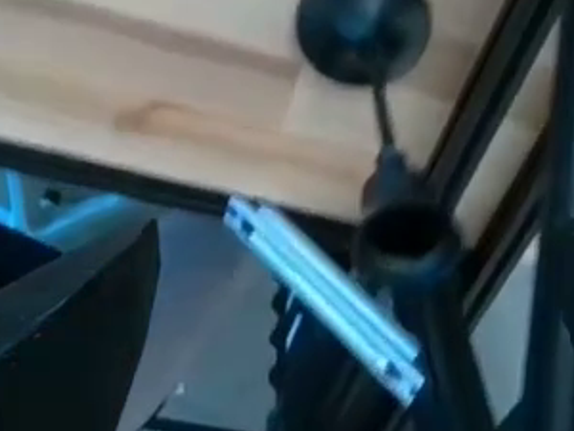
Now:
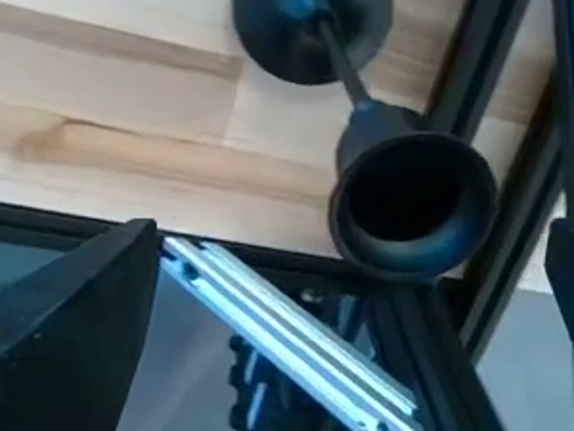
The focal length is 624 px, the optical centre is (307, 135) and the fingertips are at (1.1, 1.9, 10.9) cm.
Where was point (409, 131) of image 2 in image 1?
[410, 196]
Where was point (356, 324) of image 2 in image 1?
[379, 284]
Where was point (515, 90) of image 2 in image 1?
[532, 100]
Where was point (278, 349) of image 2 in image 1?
[311, 295]
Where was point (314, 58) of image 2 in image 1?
[360, 70]
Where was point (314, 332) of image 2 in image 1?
[343, 285]
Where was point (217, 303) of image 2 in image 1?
[264, 253]
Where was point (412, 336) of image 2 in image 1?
[423, 301]
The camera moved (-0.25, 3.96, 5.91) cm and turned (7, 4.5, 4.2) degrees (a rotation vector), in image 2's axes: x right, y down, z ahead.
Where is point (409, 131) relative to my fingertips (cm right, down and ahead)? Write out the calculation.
Match in image 1: (410, 196)
Lens distortion: small
With the camera's turn undone = (410, 196) rotated by (-7, -4.5, -4.2) degrees = (369, 267)
Disparity in y = 267 - 131 = 136 px
Pixels from centre = 267 - 135 = 132 px
Depth = (focal length × move down - pixels from centre × move ahead) / disparity = (624 × 3.96 - 132 × 5.91) / 136 = (2471.04 - 780.12) / 136 = 1690.92 / 136 = 12.4 cm
Right of the camera = (x - centre x) × depth / focal length = (409 - 307) × 12.4 / 624 = 2.0 cm
Down from the camera = (y - centre y) × depth / focal length = (131 - 135) × 12.4 / 624 = -0.1 cm
From the fingertips = (right, down, depth) - fingertips = (2.0, -0.1, 12.4) - (1.1, 1.9, 10.9) = (0.9, -2.0, 1.5) cm
Is that point where the fingertips would close? no
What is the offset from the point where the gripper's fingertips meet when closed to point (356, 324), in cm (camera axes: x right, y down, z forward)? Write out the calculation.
Match in image 1: (379, 284)
Lens distortion: small
With the camera's turn undone = (379, 284) rotated by (-7, -4.5, -4.2) degrees = (345, 362)
Disparity in y = 362 - 324 = 38 px
Pixels from centre = 362 - 135 = 227 px
Depth = (focal length × move down - pixels from centre × move ahead) / disparity = (624 × 3.96 - 227 × 5.91) / 38 = (2471.04 - 1341.57) / 38 = 1129.47 / 38 = 29.7 cm
Right of the camera = (x - centre x) × depth / focal length = (356 - 307) × 29.7 / 624 = 2.3 cm
Down from the camera = (y - centre y) × depth / focal length = (324 - 135) × 29.7 / 624 = 9.0 cm
From the fingertips = (right, down, depth) - fingertips = (2.3, 9.0, 29.7) - (1.1, 1.9, 10.9) = (1.2, 7.1, 18.8) cm
Is that point where the fingertips would close? no
